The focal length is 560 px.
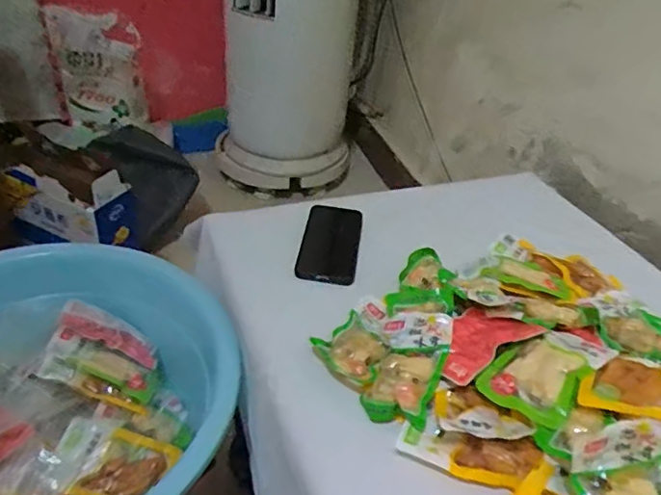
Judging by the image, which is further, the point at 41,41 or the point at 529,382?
the point at 41,41

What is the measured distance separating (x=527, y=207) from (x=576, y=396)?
427 millimetres

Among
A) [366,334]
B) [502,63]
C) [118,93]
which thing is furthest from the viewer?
[118,93]

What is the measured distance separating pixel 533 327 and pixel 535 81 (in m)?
0.75

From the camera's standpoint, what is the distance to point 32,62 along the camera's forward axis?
4.647 feet

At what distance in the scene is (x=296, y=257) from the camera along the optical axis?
71.4cm

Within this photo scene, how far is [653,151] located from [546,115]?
9.85 inches

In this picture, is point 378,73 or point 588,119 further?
point 378,73

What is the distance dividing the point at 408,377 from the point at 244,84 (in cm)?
124.3

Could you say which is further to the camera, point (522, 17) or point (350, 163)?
point (350, 163)

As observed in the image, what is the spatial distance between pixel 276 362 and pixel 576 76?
31.98 inches

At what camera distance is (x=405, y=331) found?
0.57m

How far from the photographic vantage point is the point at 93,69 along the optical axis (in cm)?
145.7

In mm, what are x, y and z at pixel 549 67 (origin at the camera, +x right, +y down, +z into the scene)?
(438, -359, 1108)

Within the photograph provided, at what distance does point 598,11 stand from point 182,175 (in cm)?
103.1

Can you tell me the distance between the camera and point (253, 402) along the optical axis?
653 millimetres

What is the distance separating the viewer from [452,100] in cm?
141.3

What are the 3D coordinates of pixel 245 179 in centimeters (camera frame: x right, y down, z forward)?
(-25.5, -20.3, 166.2)

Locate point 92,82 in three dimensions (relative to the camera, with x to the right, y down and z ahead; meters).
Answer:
(-0.626, -0.434, 1.457)

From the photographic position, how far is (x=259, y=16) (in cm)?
142.4

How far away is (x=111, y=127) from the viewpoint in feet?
5.21

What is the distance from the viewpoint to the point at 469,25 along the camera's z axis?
1.31 m

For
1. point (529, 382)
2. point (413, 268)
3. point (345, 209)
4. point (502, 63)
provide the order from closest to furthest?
1. point (529, 382)
2. point (413, 268)
3. point (345, 209)
4. point (502, 63)
